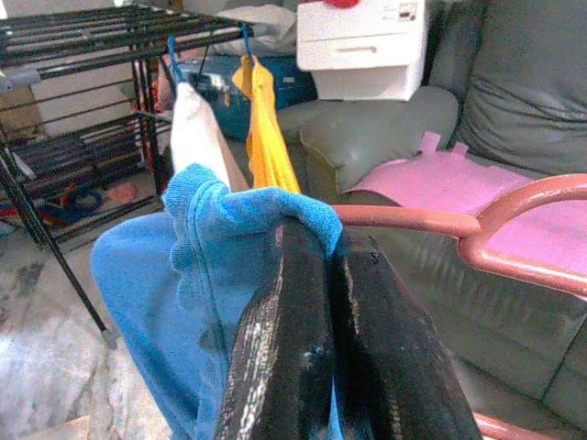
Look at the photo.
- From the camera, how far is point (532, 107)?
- 42.1in
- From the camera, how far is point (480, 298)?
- 31.2in
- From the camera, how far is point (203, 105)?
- 32.2in
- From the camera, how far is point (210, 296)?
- 4.9in
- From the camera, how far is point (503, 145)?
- 44.0in
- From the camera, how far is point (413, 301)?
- 2.7in
